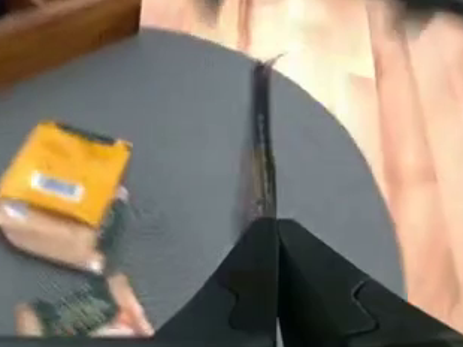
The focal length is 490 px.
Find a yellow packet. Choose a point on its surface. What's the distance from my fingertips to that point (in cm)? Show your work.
Where the fingertips would meet: pixel (277, 244), depth ~ 11.0 cm
Yellow packet: pixel (67, 168), depth ~ 31.7 cm
Ahead = object depth - fingertip depth = 31.7 - 11.0 = 20.7 cm
Right of the fingertips ~ -11.8 cm
Down from the fingertips ~ -1.4 cm
Straight-line distance = sqrt(ahead**2 + right**2 + down**2) = sqrt(20.7**2 + (-11.8)**2 + (-1.4)**2) = 23.9 cm
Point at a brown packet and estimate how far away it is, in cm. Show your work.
Pixel: (47, 319)
Opposite edges: (17, 305), (141, 305)
Size in the image = 141 - 17 = 124 px
Actual size ~ 6.8 cm
Depth = focal length * actual size / size in the image = 490 * 6.8 / 124 = 26.9 cm
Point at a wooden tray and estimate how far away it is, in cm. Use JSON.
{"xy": [73, 8], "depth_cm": 35.4}
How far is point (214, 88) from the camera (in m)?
0.41
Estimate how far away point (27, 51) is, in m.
0.35
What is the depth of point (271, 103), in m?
0.41
